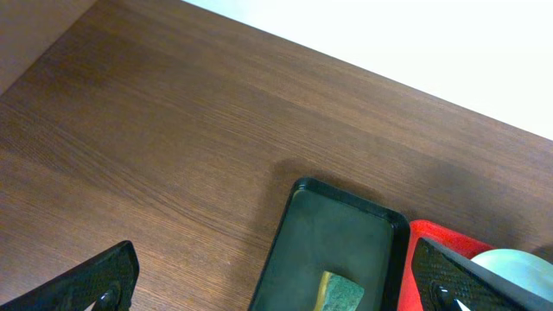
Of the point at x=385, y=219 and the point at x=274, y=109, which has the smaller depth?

point at x=385, y=219

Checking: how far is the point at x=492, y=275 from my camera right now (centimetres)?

6.8

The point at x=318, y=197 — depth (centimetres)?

45.7

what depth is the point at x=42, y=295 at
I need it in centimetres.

6.0

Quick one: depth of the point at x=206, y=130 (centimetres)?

48.7

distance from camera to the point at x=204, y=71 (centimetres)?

53.9

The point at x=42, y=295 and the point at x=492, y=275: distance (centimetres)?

10.4

